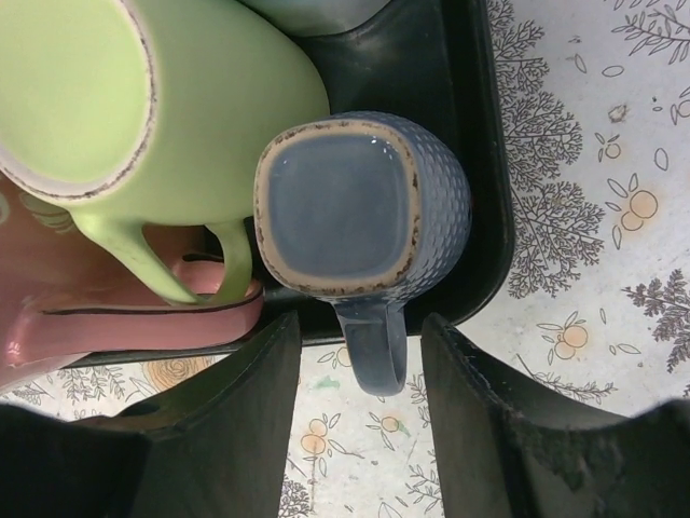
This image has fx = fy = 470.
Compute the depth of the spot at 389,248 in camera coordinates.
Approximately 111 mm.
Farther one, the spot at 43,62 or the spot at 539,97?
The spot at 539,97.
Could you estimate how far the spot at 377,463 is from the camera?
Approximately 229 mm.
distance camera the spot at 273,246
Approximately 118 mm.
Please estimate how far the spot at 406,49 lies from the spot at 43,62.
Approximately 128 mm.
What's the z-distance of the spot at 593,127 from the camera?
Approximately 178 mm.
At what distance from the camera does the spot at 406,49 appear?
Approximately 188 mm.
